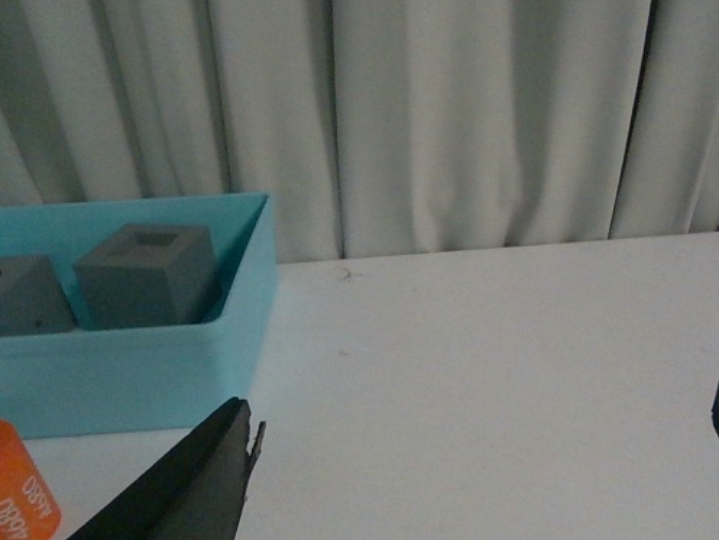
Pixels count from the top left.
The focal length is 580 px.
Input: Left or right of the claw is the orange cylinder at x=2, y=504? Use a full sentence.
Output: For alignment with the orange cylinder at x=2, y=504, the direction of travel is left.
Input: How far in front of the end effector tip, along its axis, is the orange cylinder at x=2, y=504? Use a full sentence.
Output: Projected onto the approach axis, the distance from the fingertips to the orange cylinder at x=2, y=504 comes to 151 millimetres.
